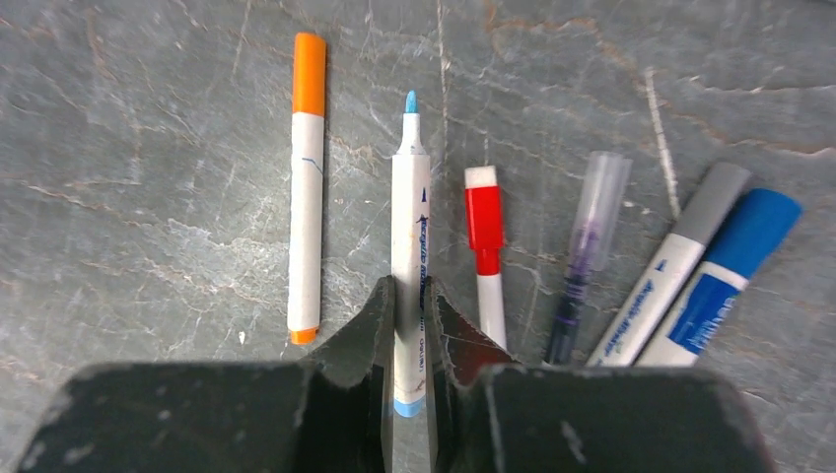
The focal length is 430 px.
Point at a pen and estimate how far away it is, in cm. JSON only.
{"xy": [607, 168], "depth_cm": 15.5}
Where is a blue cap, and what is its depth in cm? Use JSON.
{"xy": [758, 224], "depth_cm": 14.7}
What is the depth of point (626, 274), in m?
0.17
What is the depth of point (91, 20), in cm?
18.1
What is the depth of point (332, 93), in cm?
17.2
